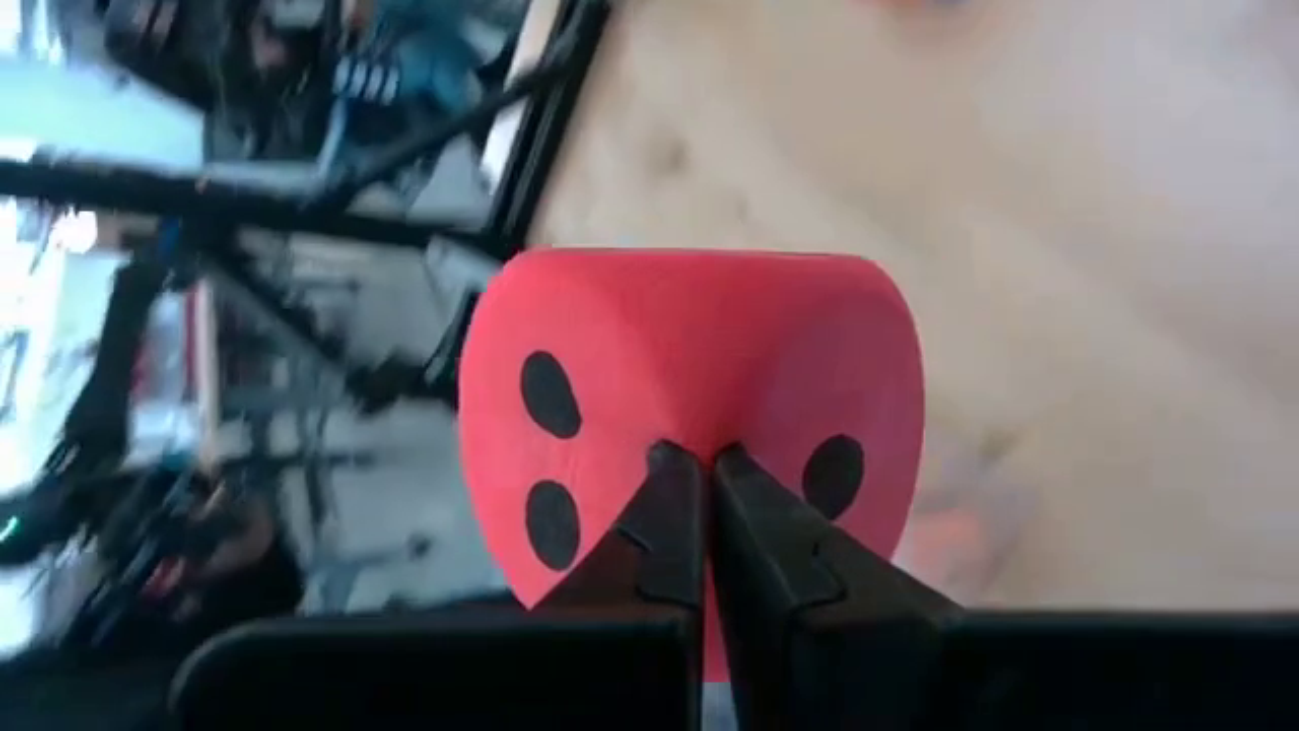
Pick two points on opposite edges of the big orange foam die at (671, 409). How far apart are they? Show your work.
Real size ≈ 10.4 cm
Endpoints: (460, 439), (921, 374)
Size in the image = sqrt((921 - 460)^2 + (439 - 374)^2) = 466 px
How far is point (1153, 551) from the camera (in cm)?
27.6
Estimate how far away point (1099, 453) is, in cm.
29.3
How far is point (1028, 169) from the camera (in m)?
0.320
